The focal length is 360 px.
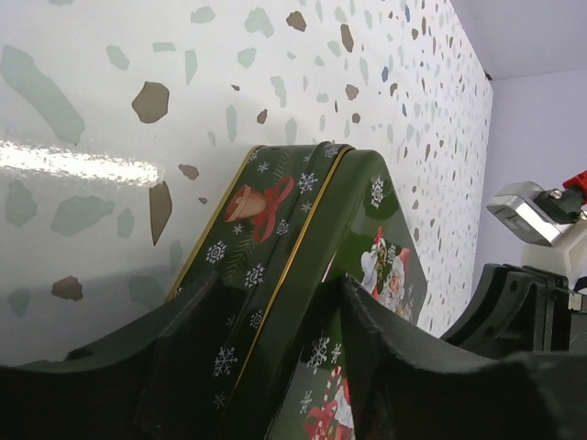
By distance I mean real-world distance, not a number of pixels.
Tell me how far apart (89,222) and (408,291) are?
0.550 ft

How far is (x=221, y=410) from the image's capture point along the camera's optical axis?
10.6 cm

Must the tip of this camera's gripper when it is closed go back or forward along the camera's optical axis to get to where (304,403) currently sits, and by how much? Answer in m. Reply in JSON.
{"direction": "back", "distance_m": 0.021}

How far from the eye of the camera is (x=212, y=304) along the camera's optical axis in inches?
4.21

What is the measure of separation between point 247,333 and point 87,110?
0.10 m

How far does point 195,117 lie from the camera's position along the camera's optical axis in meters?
0.16

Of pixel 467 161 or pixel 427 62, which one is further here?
pixel 467 161

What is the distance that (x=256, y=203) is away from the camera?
0.16 m

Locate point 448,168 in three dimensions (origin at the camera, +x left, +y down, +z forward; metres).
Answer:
(-0.218, -0.080, 0.520)

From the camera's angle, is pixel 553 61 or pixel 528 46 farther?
pixel 553 61

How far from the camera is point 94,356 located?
0.231ft

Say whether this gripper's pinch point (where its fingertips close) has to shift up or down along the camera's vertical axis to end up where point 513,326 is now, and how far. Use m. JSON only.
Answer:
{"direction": "down", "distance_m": 0.040}

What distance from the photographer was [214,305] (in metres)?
0.11

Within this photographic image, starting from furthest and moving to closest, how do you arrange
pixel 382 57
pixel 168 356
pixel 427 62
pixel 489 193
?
pixel 489 193 > pixel 427 62 > pixel 382 57 > pixel 168 356

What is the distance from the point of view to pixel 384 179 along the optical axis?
0.16 metres

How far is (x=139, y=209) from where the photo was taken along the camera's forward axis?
0.482 ft

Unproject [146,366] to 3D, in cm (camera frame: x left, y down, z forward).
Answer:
(2.7, 2.5, 6.2)

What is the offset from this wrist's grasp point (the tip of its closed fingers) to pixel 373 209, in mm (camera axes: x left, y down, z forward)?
(-39, -30, 3)

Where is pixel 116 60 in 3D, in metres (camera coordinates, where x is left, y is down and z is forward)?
(0.069, -0.061, 0.134)

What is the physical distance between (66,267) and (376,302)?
109 mm

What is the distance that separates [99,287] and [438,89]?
444 mm

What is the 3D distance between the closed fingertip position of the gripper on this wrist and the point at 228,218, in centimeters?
4.2

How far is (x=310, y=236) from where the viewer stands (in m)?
0.14

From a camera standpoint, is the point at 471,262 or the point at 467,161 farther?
the point at 471,262

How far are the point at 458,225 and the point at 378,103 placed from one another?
1.210 feet

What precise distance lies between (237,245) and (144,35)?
0.303 feet

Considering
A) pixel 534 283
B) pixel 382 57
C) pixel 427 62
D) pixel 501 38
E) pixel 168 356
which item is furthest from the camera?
pixel 501 38
